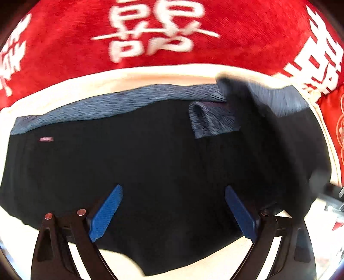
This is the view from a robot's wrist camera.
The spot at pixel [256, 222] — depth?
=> That's 6.0 cm.
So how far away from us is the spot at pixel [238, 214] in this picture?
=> Somewhere near 8.2 cm.
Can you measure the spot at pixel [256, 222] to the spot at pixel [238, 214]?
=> About 2.2 cm, straight-line.
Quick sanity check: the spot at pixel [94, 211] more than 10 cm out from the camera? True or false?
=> False
